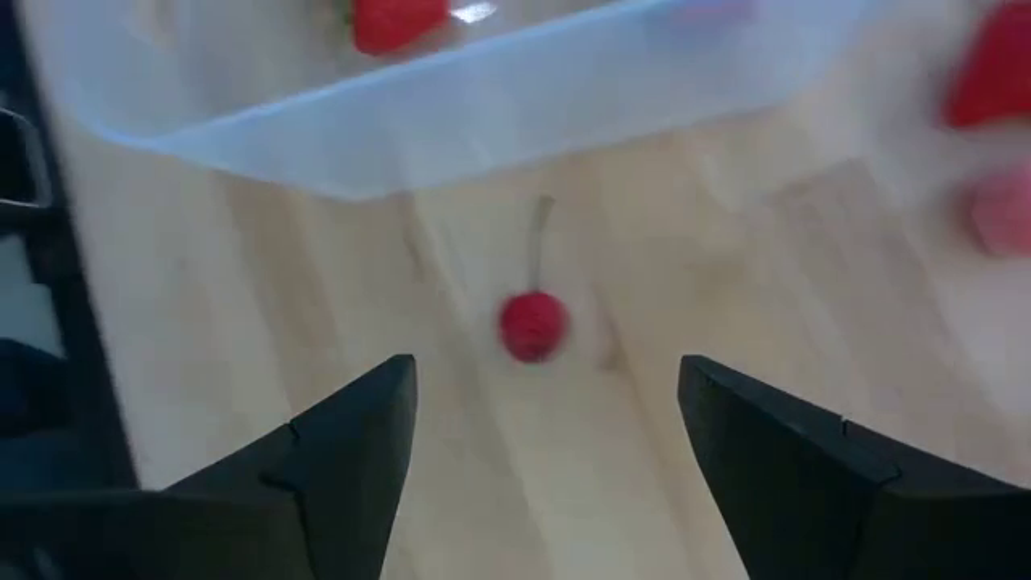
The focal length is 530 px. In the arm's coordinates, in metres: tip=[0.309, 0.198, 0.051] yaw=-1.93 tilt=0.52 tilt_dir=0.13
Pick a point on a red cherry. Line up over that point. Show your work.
Red cherry: at (535, 319)
Where the gripper would land: (597, 364)
Offset right in the picture: about -0.019 m
Offset up in the picture: about 0.014 m
Picture right, in the arm's axes = (cos(yaw), sin(yaw)) = (cos(-1.93), sin(-1.93)) = (-0.352, -0.936)
Picture up, in the arm's axes = (-sin(yaw), cos(yaw)) = (0.936, -0.352)
Move = offset right * picture right + offset up * picture up = -0.019 * (-0.352, -0.936) + 0.014 * (0.936, -0.352) = (0.020, 0.013) m
Target = tip + move = (0.309, 0.198) + (0.020, 0.013) = (0.329, 0.211) m
Distance to move = sqrt(0.020^2 + 0.013^2) = 0.024 m
Already lined up (within 0.02 m)? 0.024 >= 0.02, so no
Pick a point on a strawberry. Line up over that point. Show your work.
Strawberry: at (398, 26)
Where the gripper would land: (597, 364)
Offset right in the picture: about -0.058 m
Offset up in the picture: about 0.105 m
Picture right, in the arm's axes = (cos(yaw), sin(yaw)) = (cos(-1.93), sin(-1.93)) = (-0.352, -0.936)
Picture up, in the arm's axes = (-sin(yaw), cos(yaw)) = (0.936, -0.352)
Move = offset right * picture right + offset up * picture up = -0.058 * (-0.352, -0.936) + 0.105 * (0.936, -0.352) = (0.119, 0.017) m
Target = tip + move = (0.309, 0.198) + (0.119, 0.017) = (0.428, 0.215) m
Distance to move = sqrt(0.119^2 + 0.017^2) = 0.120 m
Already lined up (within 0.02 m)? 0.120 >= 0.02, so no
